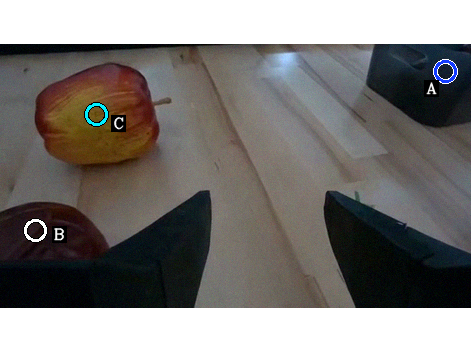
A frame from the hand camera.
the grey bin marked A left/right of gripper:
right
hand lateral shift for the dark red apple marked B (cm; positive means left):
9
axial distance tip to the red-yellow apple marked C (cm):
9
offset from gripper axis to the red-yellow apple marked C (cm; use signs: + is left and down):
11, -1
